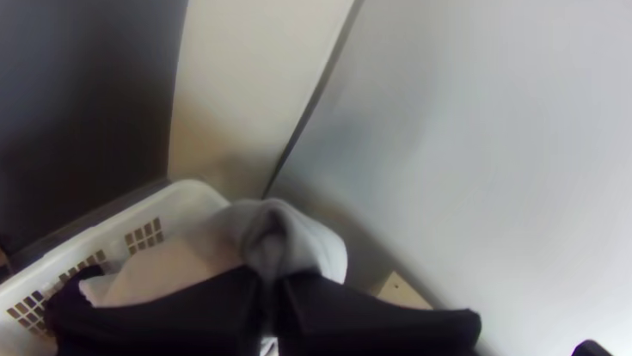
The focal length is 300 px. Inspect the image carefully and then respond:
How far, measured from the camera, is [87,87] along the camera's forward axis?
2.285 feet

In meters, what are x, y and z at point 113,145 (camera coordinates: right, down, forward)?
(-0.759, -0.132, 0.934)

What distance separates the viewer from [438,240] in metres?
0.618

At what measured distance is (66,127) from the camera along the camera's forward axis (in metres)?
0.701

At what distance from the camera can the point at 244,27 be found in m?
0.709

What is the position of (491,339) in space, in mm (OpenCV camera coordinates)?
(483, 406, 596)

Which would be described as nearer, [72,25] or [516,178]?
[516,178]

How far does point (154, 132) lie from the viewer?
3.531 ft

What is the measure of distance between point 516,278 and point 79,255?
0.863m

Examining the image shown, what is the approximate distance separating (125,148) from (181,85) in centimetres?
34.2

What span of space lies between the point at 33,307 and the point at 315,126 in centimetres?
71.7

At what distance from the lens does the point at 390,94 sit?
1.846 ft

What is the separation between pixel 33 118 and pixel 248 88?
0.683 m

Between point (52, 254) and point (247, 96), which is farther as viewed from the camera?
point (247, 96)

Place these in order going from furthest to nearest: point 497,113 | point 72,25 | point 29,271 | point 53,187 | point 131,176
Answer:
1. point 131,176
2. point 53,187
3. point 72,25
4. point 497,113
5. point 29,271

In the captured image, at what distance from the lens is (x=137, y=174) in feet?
3.675

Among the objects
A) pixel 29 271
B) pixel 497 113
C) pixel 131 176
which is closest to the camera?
pixel 29 271

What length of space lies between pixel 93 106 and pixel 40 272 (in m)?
0.677

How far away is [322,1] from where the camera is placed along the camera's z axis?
55.7cm

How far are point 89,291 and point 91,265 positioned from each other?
6.3cm

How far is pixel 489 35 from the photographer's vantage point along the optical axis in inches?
15.74

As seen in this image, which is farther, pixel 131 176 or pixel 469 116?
pixel 131 176

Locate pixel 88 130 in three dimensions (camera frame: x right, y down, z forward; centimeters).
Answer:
(-77.0, -17.6, 78.9)
